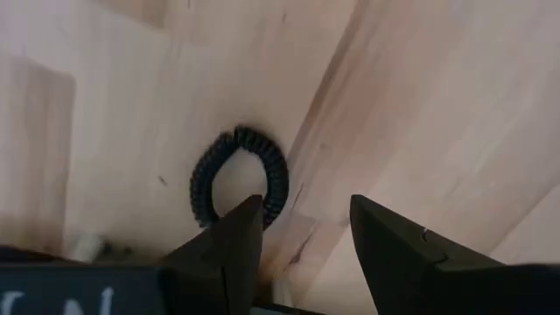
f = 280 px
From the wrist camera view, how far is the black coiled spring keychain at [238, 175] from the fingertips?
4.6 cm.
